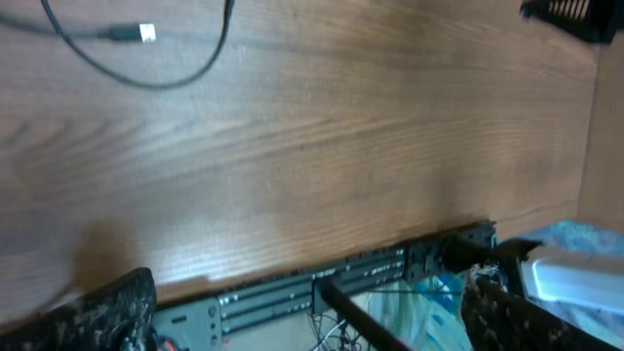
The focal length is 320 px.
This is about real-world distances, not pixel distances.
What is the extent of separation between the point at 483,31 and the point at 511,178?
0.310 metres

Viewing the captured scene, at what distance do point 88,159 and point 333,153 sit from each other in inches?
11.16

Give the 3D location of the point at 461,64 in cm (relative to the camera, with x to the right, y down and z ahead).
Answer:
(25.6, -19.3, 54.3)

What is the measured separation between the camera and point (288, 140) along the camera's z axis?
0.405m

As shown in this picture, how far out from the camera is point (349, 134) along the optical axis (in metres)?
0.450

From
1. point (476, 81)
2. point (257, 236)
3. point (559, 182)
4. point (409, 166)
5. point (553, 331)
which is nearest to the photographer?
point (553, 331)

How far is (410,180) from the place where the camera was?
1.717ft

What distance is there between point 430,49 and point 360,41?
0.458 feet

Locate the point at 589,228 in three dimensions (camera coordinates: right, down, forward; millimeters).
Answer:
(750, 142, 850)

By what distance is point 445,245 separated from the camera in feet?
1.719

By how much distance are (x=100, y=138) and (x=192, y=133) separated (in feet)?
0.282

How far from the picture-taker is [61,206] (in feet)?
0.986

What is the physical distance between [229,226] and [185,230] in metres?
0.050

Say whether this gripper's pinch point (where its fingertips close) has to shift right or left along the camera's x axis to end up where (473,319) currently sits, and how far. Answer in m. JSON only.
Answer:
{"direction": "right", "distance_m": 0.047}

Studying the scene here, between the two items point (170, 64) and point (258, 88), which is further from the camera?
point (258, 88)

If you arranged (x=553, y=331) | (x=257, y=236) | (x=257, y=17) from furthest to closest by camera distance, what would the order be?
1. (x=257, y=236)
2. (x=257, y=17)
3. (x=553, y=331)

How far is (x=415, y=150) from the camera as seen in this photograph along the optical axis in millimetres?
518

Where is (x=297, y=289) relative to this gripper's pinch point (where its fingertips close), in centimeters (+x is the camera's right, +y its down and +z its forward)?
(-1.9, 11.7, 32.8)

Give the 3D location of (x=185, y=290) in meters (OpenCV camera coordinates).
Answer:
(-0.150, 0.133, 0.370)

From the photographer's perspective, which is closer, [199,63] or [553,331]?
[553,331]

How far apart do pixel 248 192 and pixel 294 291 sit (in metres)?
0.147

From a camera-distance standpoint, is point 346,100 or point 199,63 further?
point 346,100

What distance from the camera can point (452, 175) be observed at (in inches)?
22.56

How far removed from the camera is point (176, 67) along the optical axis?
0.331 meters

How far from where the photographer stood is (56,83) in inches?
11.20

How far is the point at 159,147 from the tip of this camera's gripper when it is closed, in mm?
296

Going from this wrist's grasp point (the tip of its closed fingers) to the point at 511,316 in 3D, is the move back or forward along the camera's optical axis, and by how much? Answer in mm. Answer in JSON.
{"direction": "back", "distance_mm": 23}
